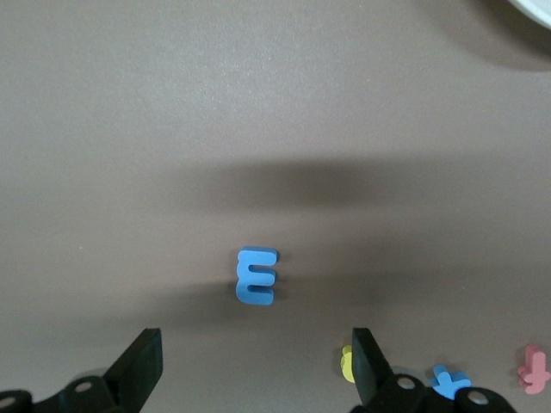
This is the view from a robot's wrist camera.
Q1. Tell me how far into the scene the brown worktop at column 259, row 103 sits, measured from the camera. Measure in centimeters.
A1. Around 19cm.

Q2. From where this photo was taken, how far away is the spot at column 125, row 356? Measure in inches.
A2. 5in or so.

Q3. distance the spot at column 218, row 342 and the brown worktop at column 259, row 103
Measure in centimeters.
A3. Just about 16cm.

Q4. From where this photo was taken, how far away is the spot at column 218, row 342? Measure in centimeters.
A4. Maybe 23cm.

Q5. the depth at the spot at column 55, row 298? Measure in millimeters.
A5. The depth is 221mm.

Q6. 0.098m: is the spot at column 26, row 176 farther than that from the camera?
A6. Yep.

